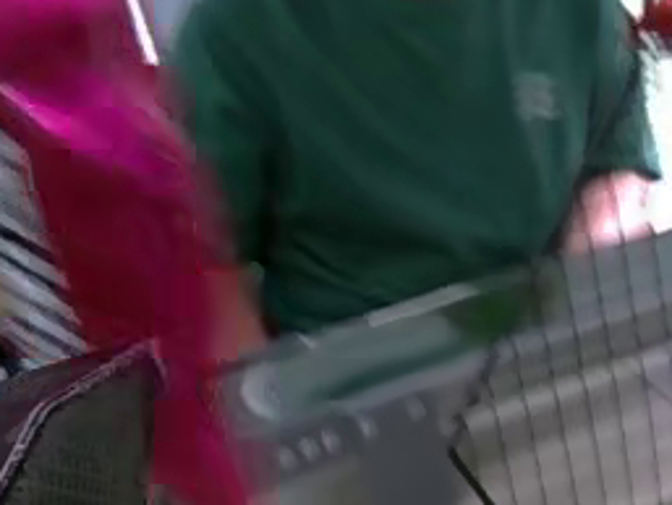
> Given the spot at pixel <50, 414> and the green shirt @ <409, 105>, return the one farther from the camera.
green shirt @ <409, 105>
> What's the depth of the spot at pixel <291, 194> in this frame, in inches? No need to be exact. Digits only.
36
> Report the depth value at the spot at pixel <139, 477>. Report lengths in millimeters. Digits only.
93
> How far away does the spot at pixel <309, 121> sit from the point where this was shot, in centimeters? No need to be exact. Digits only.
90
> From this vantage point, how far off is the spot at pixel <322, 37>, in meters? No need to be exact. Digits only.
0.90
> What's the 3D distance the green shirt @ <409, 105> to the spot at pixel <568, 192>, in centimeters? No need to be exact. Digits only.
16
